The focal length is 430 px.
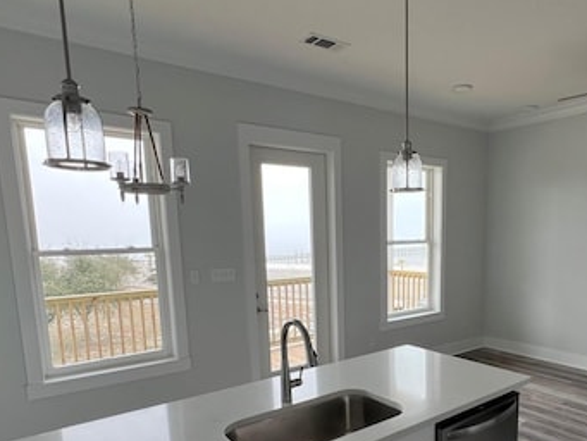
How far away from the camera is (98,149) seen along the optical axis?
1468 millimetres

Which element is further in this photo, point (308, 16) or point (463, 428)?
point (308, 16)

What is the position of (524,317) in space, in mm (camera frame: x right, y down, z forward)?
(2795, 1171, 4688)

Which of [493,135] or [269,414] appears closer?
[269,414]

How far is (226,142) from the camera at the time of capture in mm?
3611

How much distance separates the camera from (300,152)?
3990 mm

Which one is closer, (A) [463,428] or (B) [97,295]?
(A) [463,428]

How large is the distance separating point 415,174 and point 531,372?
3333 millimetres

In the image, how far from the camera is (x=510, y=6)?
8.46 feet

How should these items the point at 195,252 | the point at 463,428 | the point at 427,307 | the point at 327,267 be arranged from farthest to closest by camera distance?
the point at 427,307 → the point at 327,267 → the point at 195,252 → the point at 463,428

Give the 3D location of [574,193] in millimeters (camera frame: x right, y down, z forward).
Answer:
(3013, -281, 4288)

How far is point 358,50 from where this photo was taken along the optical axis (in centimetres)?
334

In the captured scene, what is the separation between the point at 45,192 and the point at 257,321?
65.8 inches

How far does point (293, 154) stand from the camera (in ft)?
13.0

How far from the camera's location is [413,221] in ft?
15.8

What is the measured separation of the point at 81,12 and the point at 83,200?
3.61 ft

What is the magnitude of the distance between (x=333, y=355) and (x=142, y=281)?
6.05 feet

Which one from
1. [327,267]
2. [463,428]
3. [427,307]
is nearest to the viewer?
[463,428]

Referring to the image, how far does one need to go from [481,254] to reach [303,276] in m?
2.58

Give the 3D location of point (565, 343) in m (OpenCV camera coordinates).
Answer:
(3.06, 1.37, 4.23)

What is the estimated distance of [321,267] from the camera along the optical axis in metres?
4.04

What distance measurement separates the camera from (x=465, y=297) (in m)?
5.01

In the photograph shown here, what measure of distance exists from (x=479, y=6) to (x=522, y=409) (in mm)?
3000
